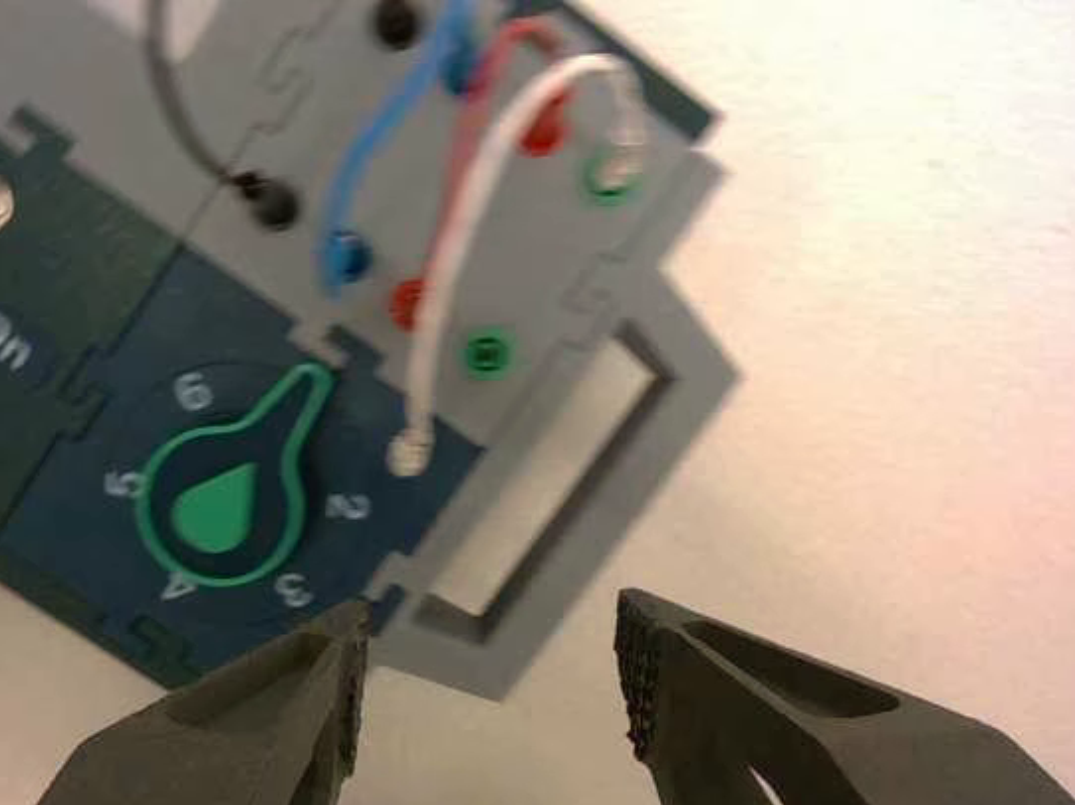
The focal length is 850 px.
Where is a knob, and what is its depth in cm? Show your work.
Location: (229, 498)
Edge pixels: (154, 453), (304, 483)
Apparent size = sqrt((304 - 154)^2 + (483 - 453)^2) = 153 px
Physical size ≈ 3.8 cm
Distance from the camera = focal length * physical size / apparent size = 850 * 3.8 / 153 = 21.1 cm
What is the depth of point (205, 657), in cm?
24.0
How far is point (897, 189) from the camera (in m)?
0.31
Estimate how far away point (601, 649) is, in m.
0.33
